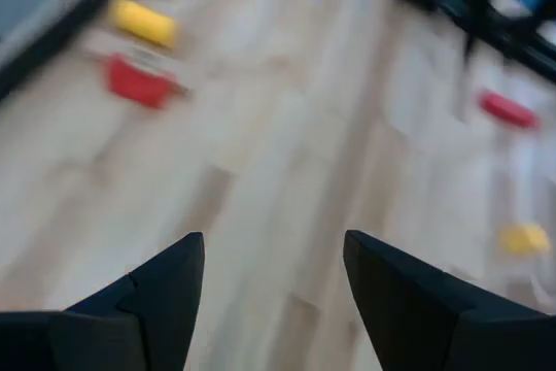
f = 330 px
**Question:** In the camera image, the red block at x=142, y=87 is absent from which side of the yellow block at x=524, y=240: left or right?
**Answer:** Right

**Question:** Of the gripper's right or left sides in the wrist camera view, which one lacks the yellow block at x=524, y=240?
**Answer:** Left

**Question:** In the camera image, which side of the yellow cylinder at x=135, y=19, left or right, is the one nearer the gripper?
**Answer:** Right

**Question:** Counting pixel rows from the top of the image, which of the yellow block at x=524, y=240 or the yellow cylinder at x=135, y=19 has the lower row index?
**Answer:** The yellow cylinder

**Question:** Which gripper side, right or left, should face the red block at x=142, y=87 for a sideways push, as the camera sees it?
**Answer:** Left

